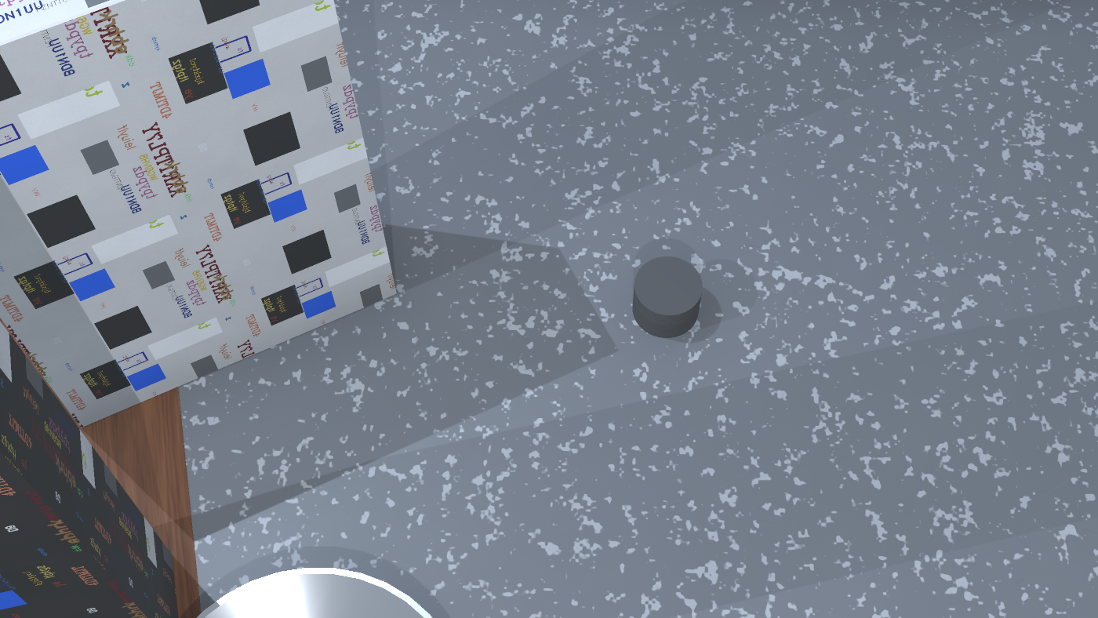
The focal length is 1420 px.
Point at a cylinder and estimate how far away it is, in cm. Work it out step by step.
Position in the image: (667, 296)
Endpoints: (660, 336), (673, 256)
Size in pixels = √((673 - 660)² + (336 - 256)²) = 81 px
Actual size ≈ 4.4 cm
Distance from the camera = focal length × actual size / size in pixels = 1420 × 4.4 / 81 = 77.1 cm
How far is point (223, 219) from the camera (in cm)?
66.4
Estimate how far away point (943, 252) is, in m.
0.80
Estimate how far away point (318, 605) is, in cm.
69.2
